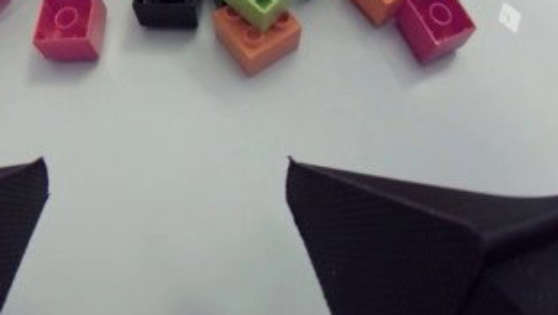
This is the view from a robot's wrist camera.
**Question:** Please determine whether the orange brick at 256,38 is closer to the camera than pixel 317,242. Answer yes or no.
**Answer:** No

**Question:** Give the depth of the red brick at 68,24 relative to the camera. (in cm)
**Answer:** 18.2 cm

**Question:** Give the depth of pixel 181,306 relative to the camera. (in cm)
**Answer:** 16.7 cm

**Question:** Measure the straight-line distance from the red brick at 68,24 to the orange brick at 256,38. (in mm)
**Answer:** 100 mm

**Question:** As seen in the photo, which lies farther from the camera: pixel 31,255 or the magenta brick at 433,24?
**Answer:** The magenta brick at 433,24

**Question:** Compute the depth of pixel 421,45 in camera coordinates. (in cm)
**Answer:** 19.6 cm

